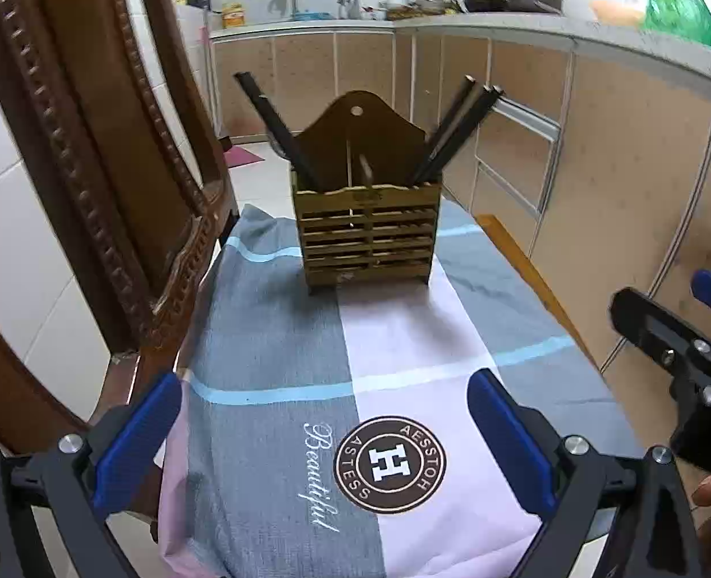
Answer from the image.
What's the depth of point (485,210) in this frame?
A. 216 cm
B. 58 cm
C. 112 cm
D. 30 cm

C.

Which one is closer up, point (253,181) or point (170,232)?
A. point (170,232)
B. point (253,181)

A.

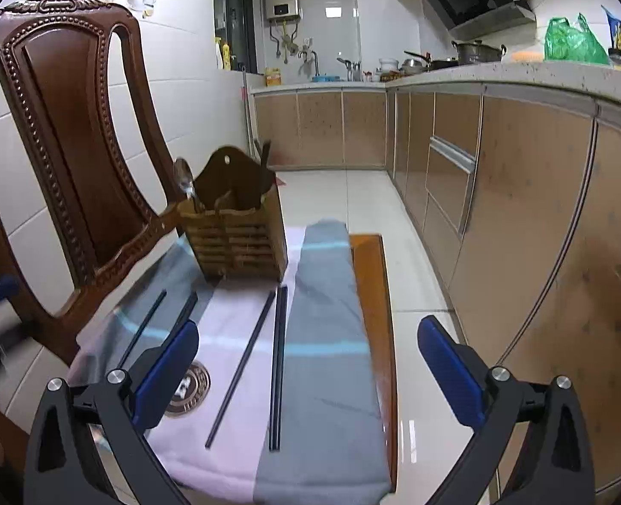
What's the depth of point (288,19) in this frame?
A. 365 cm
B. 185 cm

B.

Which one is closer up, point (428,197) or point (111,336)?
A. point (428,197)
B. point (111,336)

B.

